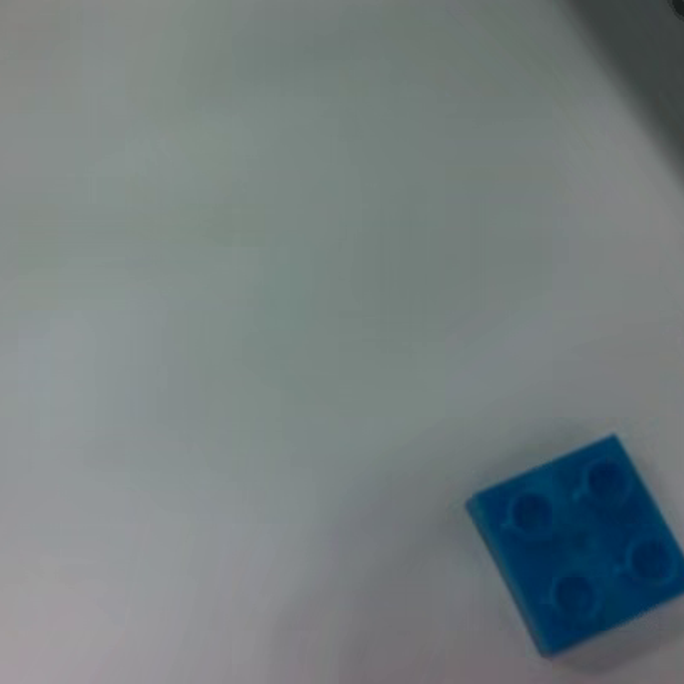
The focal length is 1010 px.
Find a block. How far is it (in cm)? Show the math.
Pixel: (581, 543)
Edges: (504, 581), (657, 505)
Apparent size = √((657 − 504)² + (581 − 505)²) = 171 px
True size ≈ 3.3 cm
Distance = focal length × true size / apparent size = 1010 × 3.3 / 171 = 19.5 cm
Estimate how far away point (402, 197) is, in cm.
23.0
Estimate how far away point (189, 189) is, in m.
0.23
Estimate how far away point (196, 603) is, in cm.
20.2
